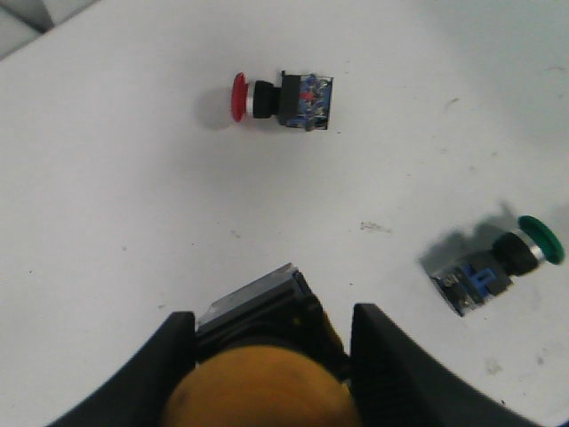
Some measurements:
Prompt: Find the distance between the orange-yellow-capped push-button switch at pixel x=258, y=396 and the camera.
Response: ~75 millimeters

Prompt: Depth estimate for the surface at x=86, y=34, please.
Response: ~358 millimeters

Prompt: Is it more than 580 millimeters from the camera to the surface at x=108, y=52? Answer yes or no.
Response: no

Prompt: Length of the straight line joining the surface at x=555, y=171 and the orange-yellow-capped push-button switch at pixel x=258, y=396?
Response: ~330 millimeters

